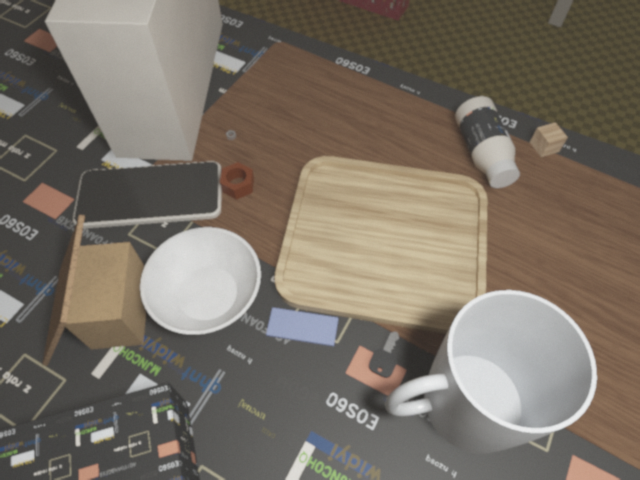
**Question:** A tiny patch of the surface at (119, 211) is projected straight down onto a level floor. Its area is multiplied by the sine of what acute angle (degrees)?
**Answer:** 90 deg.

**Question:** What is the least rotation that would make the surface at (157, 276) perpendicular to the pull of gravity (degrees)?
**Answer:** 55 deg.

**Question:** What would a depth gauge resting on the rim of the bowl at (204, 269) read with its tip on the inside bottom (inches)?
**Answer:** 1.2 inches.

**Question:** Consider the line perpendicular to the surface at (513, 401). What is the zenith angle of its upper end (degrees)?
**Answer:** 1 deg.

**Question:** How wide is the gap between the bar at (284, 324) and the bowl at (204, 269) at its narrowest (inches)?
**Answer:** 1.0 inches.

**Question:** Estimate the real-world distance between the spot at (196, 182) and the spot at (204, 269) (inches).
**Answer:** 4.0 inches.

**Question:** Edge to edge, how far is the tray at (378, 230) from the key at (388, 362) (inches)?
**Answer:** 0.3 inches.

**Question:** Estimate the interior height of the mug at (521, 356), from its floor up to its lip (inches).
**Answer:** 4.5 inches.

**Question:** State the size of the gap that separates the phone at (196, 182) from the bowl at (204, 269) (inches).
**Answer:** 1.5 inches.

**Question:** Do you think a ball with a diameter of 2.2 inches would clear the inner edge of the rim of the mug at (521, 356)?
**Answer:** Yes.

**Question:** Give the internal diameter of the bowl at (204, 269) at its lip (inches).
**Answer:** 3.9 inches.

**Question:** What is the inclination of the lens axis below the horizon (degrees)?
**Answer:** 59 deg.

